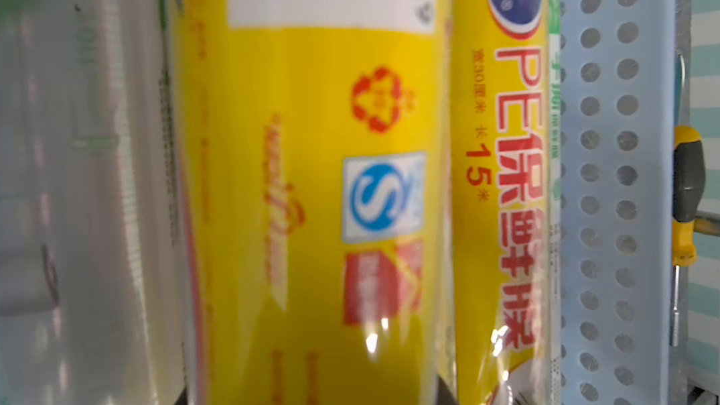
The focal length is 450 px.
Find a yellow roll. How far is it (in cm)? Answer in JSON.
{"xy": [307, 182], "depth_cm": 5.5}
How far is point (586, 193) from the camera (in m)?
0.220
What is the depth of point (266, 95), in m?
0.054
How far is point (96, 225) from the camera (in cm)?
10.7
